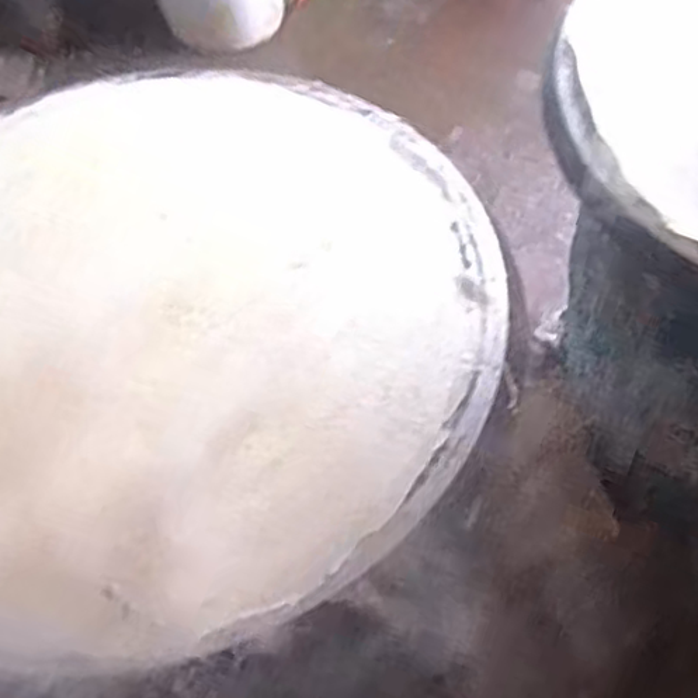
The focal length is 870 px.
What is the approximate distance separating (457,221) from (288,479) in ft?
1.01

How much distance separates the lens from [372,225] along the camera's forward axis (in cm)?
85.0

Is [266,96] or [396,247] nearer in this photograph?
[396,247]

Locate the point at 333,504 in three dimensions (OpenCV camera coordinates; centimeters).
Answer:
(-0.7, 12.7, 71.0)

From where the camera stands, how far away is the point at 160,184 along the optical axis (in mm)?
895

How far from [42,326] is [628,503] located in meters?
0.88

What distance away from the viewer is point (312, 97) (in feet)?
3.21

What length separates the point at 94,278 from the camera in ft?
2.79

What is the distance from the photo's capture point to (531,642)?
4.449 feet

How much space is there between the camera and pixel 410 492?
70.6 cm

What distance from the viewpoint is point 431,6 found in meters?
2.22

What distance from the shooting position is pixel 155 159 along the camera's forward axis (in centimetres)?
91.7

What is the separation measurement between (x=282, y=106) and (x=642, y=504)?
0.80m

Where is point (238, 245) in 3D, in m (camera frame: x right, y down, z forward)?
(-0.094, -0.094, 0.841)

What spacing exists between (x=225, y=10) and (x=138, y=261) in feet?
4.69

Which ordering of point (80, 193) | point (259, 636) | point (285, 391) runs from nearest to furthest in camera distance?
point (259, 636) → point (285, 391) → point (80, 193)

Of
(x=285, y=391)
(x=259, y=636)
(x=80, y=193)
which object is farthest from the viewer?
(x=80, y=193)

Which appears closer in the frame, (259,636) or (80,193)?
(259,636)

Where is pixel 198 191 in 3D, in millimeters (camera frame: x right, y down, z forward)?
(-133, -148, 881)

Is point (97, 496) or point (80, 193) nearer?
point (97, 496)

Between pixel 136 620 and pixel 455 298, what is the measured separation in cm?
37.5

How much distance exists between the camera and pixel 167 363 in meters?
0.78

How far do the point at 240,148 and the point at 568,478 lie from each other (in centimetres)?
73.1
